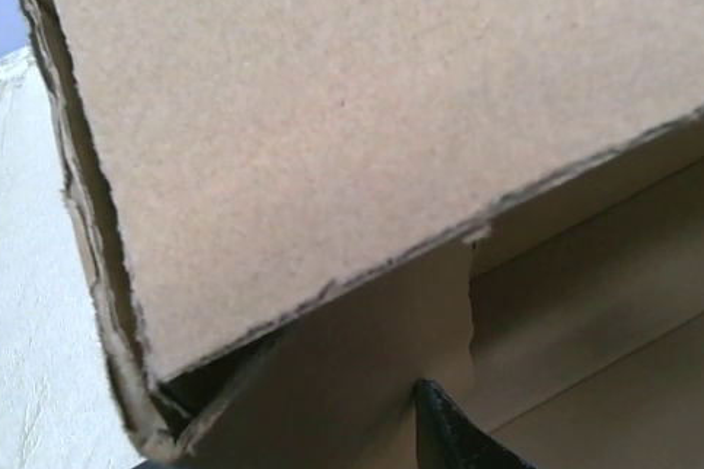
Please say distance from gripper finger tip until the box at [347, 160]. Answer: ~3.8 inches
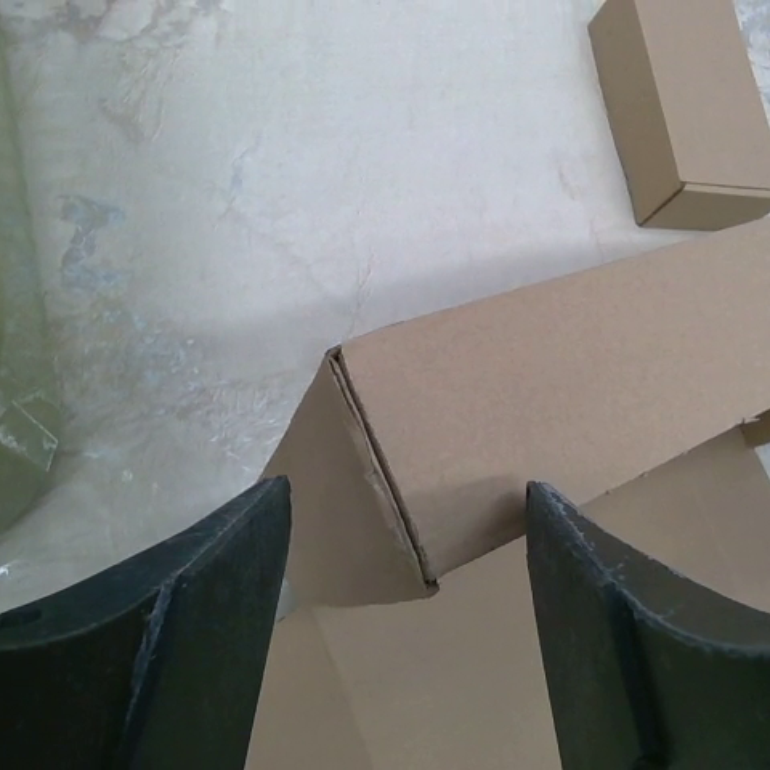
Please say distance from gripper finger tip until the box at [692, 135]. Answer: ~14.9 inches
